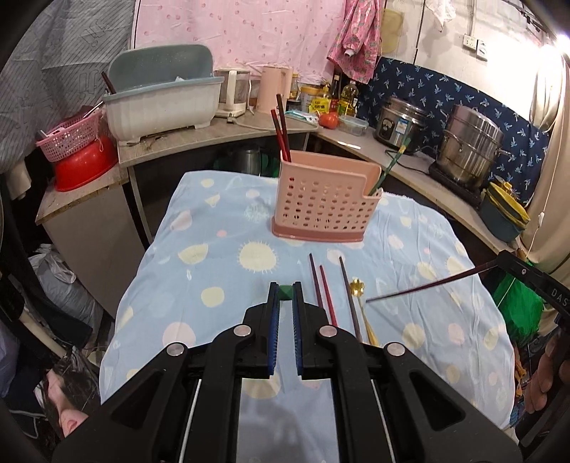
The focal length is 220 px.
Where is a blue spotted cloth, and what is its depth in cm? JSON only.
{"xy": [212, 261], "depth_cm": 33.5}
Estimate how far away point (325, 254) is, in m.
0.392
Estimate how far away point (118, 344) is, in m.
0.199
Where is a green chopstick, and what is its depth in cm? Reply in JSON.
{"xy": [394, 161], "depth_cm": 36.8}
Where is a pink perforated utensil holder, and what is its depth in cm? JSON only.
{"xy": [323, 201], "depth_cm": 36.2}
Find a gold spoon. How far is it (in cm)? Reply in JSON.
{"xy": [357, 286], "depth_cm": 33.6}
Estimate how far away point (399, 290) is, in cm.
34.8
